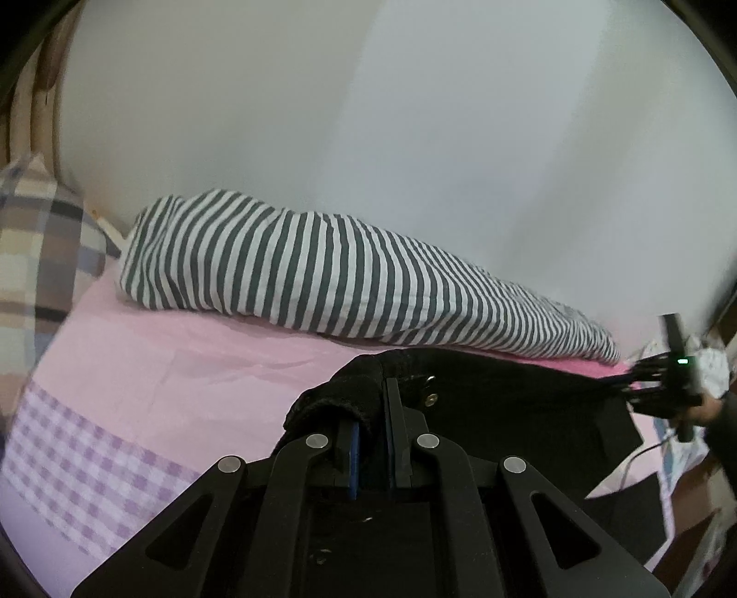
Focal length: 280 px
range to point <493, 149>	36 centimeters
range to point <324, 91>	30 centimeters
range to point <513, 296>	42 centimeters
range to point <472, 492>	5 centimeters
range to point <437, 416>	16 centimeters
range to point <495, 86>	28 centimeters
